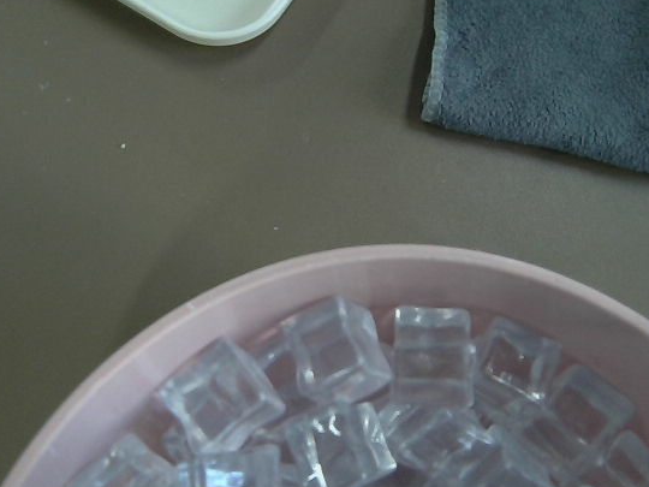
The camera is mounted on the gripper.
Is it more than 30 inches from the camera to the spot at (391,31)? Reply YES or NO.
NO

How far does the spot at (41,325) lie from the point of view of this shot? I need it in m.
0.219 meters

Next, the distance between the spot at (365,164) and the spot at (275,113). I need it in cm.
4.6 centimeters

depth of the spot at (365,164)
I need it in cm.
24.4 centimeters

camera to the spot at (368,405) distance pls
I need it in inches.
6.3 inches

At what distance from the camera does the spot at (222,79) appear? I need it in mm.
249 millimeters

